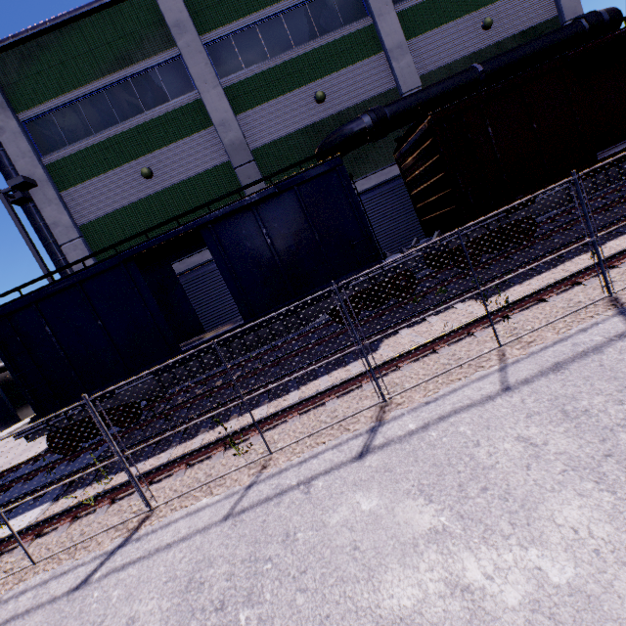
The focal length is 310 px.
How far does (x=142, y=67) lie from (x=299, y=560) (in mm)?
17259

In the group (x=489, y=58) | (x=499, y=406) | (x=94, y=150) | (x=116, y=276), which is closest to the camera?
(x=499, y=406)

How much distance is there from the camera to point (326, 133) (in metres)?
13.7

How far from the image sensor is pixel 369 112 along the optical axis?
12242 mm

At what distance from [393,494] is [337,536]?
0.74 m

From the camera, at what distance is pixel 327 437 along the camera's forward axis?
16.2 feet

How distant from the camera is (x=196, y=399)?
977 centimetres

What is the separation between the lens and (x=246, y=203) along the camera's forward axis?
873 cm

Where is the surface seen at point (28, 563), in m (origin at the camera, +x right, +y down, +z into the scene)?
(-4.66, 4.11, 5.13)

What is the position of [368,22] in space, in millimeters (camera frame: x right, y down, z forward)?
(2357, -12371, 13352)

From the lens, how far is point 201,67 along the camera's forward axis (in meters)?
12.8

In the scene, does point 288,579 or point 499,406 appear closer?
point 288,579

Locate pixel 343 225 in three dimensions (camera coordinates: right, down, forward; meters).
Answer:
(0.91, -2.57, 9.20)

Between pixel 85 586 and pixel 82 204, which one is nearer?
pixel 85 586

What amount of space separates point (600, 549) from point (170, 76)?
699 inches

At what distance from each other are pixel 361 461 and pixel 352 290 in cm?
612

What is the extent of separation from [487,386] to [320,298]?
18.0ft

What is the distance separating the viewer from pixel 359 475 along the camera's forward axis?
12.8ft

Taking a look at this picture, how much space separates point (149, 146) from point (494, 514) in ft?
52.7

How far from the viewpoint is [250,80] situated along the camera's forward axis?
13.2m

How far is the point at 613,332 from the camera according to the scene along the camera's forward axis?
4.38 metres

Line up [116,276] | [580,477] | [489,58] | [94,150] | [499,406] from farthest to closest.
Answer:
[489,58]
[94,150]
[116,276]
[499,406]
[580,477]

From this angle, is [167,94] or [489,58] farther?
[489,58]
